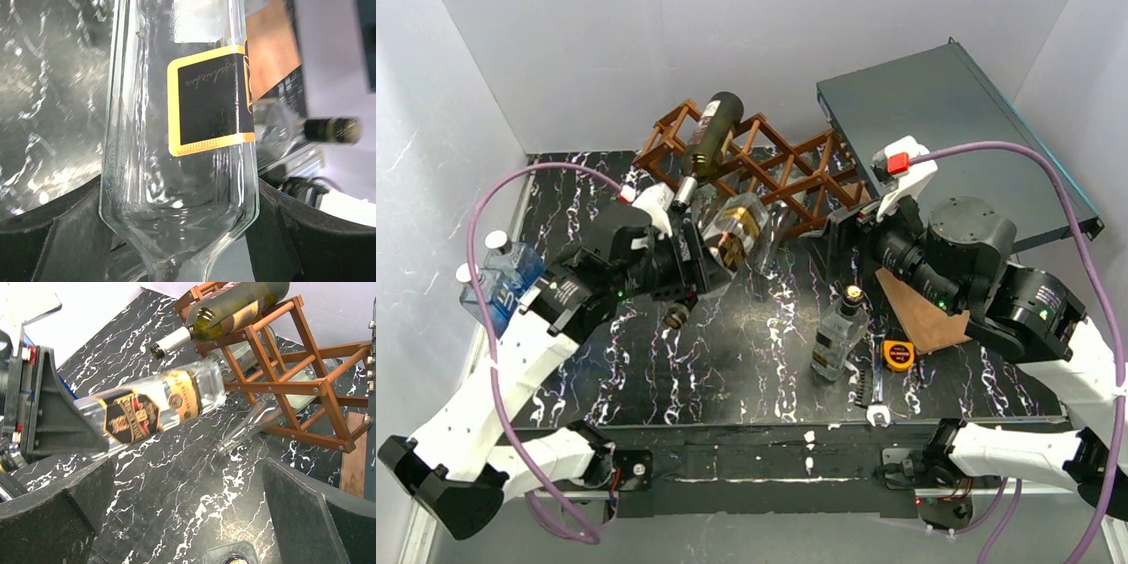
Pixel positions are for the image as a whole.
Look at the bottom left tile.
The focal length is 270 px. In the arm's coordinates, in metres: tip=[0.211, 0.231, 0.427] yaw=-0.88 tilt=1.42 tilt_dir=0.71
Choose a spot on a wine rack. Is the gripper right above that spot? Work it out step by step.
Wine rack: pixel (274, 387)
Spot straight below the gripper: (214, 552)
Gap right in the picture ≈ 0.123 m
Gap up in the picture ≈ 0.241 m
Picture right, in the arm's axes = (cos(yaw), sin(yaw)) = (cos(-0.88), sin(-0.88)) = (0.637, -0.771)
Picture up, in the arm's axes = (-sin(yaw), cos(yaw)) = (0.771, 0.637)
Move = gap right × picture right + gap up × picture up = 0.123 × (0.637, -0.771) + 0.241 × (0.771, 0.637) = (0.264, 0.059) m
Goal = tip + move = (0.211, 0.231) + (0.264, 0.059) = (0.475, 0.290) m
Distance to move = √(0.264² + 0.059²) = 0.271 m
Lined up (within 0.02 m)? 0.271 ≥ 0.02, so no
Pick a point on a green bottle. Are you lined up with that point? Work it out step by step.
Green bottle: pixel (237, 303)
Spot straight below the gripper: (214, 552)
Gap right in the picture ≈ 0.069 m
Gap up in the picture ≈ 0.362 m
Picture right, in the arm's axes = (cos(yaw), sin(yaw)) = (cos(-0.88), sin(-0.88)) = (0.637, -0.771)
Picture up, in the arm's axes = (-sin(yaw), cos(yaw)) = (0.771, 0.637)
Move = gap right × picture right + gap up × picture up = 0.069 × (0.637, -0.771) + 0.362 × (0.771, 0.637) = (0.323, 0.177) m
Goal = tip + move = (0.211, 0.231) + (0.323, 0.177) = (0.534, 0.408) m
Distance to move = √(0.323² + 0.177²) = 0.368 m
Lined up (within 0.02 m)? 0.368 ≥ 0.02, so no
